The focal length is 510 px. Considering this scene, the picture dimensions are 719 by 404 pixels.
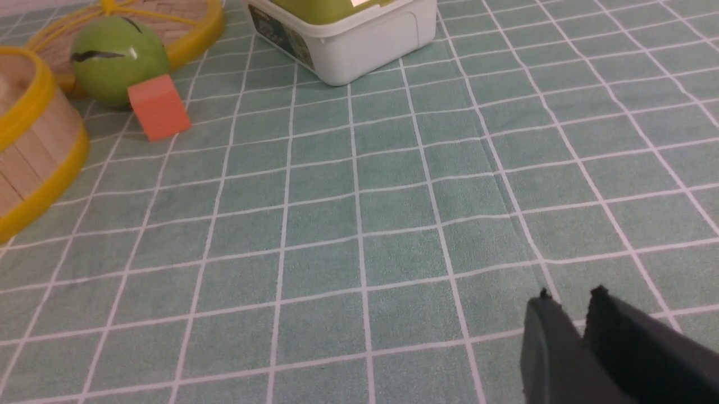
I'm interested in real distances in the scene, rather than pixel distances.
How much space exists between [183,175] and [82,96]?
195 mm

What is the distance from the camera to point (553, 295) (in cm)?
26.3

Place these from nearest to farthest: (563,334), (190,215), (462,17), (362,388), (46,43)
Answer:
(563,334) → (362,388) → (190,215) → (462,17) → (46,43)

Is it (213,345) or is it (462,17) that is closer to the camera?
(213,345)

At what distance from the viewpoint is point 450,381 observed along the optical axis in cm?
23.6

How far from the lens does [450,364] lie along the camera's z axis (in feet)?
0.79

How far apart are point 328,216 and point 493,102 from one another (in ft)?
0.53

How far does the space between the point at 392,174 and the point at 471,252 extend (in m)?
0.09

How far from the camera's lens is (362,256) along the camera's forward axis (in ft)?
0.98

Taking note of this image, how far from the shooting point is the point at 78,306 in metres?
0.30

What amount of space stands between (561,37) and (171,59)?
1.198 feet

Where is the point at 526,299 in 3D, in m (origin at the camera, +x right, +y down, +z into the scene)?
(0.080, 0.045, 0.263)

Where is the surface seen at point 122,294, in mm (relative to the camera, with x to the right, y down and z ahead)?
(-147, 50, 304)

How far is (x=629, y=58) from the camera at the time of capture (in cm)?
40.9

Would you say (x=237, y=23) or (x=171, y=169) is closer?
(x=171, y=169)

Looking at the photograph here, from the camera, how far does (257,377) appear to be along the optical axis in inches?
9.89

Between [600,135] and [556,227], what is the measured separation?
94 mm

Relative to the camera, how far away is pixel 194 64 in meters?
0.51

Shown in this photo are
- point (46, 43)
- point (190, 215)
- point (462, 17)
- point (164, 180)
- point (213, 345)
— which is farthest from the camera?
point (46, 43)

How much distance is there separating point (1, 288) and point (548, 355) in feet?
1.16

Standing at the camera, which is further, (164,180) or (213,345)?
(164,180)

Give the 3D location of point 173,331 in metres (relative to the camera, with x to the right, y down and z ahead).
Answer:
(-0.107, 0.066, 0.279)

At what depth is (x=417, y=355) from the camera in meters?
0.25
